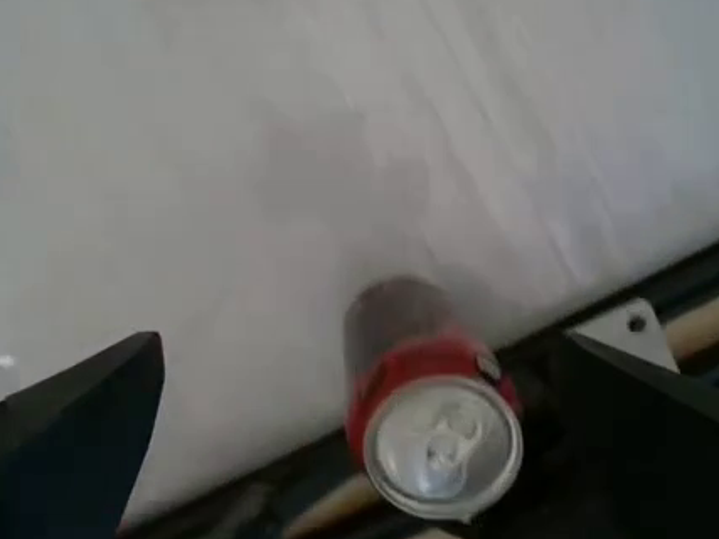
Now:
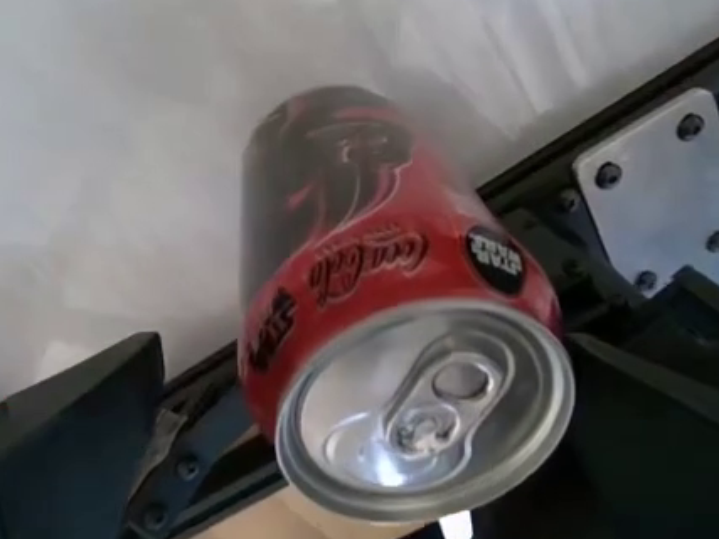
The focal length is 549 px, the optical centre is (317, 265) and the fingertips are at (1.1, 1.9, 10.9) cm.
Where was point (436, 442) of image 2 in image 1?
[449, 460]
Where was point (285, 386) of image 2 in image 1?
[371, 416]
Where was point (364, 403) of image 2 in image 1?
[412, 431]
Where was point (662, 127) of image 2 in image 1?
[618, 320]
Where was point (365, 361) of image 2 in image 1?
[414, 405]
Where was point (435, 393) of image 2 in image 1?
[449, 429]
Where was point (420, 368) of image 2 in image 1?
[441, 413]
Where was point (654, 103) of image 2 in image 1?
[613, 304]
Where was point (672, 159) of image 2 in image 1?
[628, 343]
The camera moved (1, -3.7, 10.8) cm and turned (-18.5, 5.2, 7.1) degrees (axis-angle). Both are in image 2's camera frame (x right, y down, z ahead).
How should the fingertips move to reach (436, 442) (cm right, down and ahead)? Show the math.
Match in image 1: (449, 460)
Lens distortion: small
Without the rotation = (449, 460) rotated by (18.5, -5.2, -7.1) degrees = (402, 260)
Disparity in y = 260 - 442 = -182 px
Pixels from centre = 260 - 265 = -5 px
Depth = (focal length * move down - pixels from centre * move ahead) / disparity = (549 * (-3.7) - (-5) * 10.8) / (-182) = (-2031.3 - (-54)) / (-182) = -1977.3 / (-182) = 10.9 cm
Right of the camera = (x - centre x) * depth / focal length = (436 - 317) * 10.9 / 549 = 2.4 cm
Down from the camera = (y - centre y) * depth / focal length = (442 - 265) * 10.9 / 549 = 3.5 cm
From the fingertips = (right, down, depth) - fingertips = (2.4, 3.5, 10.9) - (1.1, 1.9, 10.9) = (1.3, 1.6, 0.0) cm
If I closed now, would that point be between the fingertips? maybe
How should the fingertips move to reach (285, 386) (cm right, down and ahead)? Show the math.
Match in image 1: (371, 416)
Lens distortion: small
Without the rotation = (371, 416) rotated by (18.5, -5.2, -7.1) degrees = (326, 231)
Disparity in y = 231 - 386 = -155 px
Pixels from centre = 231 - 265 = -34 px
Depth = (focal length * move down - pixels from centre * move ahead) / disparity = (549 * (-3.7) - (-34) * 10.8) / (-155) = (-2031.3 - (-367.2)) / (-155) = -1664.1 / (-155) = 10.7 cm
Right of the camera = (x - centre x) * depth / focal length = (285 - 317) * 10.7 / 549 = -0.6 cm
Down from the camera = (y - centre y) * depth / focal length = (386 - 265) * 10.7 / 549 = 2.4 cm
From the fingertips = (right, down, depth) - fingertips = (-0.6, 2.4, 10.7) - (1.1, 1.9, 10.9) = (-1.7, 0.5, -0.2) cm
If I closed now, would that point be between the fingertips? yes
